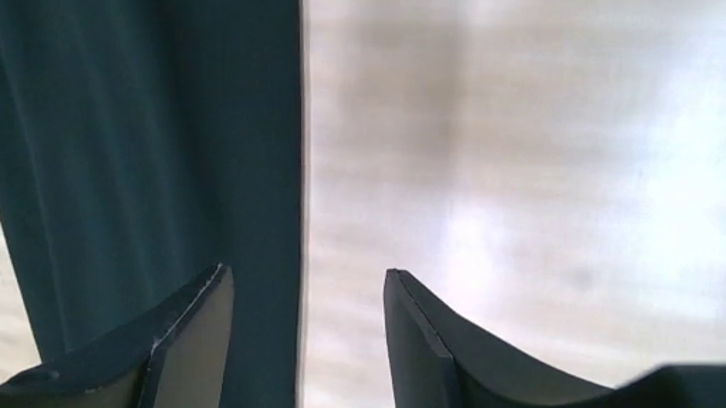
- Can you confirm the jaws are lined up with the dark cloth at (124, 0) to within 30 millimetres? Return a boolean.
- false
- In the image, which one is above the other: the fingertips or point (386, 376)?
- the fingertips
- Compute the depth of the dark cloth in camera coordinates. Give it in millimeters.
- 210 millimetres
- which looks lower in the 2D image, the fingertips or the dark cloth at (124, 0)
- the fingertips
